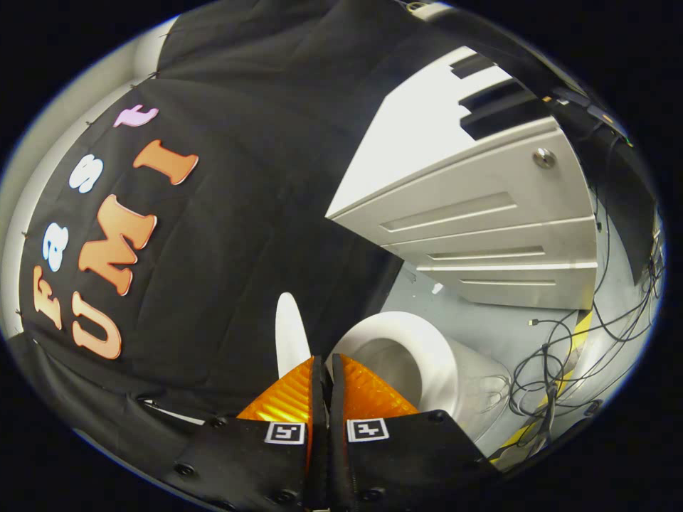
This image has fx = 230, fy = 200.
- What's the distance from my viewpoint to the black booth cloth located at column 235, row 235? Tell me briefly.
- About 88.0 cm from the camera.
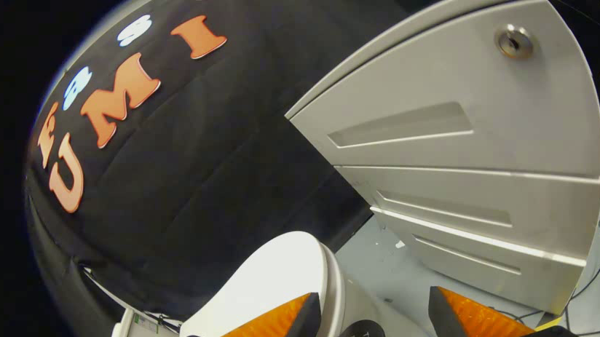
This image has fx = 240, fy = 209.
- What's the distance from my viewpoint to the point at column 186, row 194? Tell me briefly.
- About 91.5 cm from the camera.
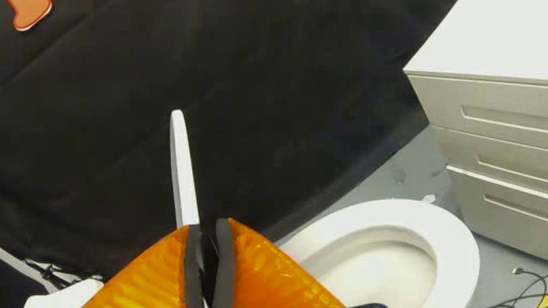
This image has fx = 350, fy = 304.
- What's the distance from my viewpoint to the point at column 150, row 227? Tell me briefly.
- About 114.9 cm from the camera.
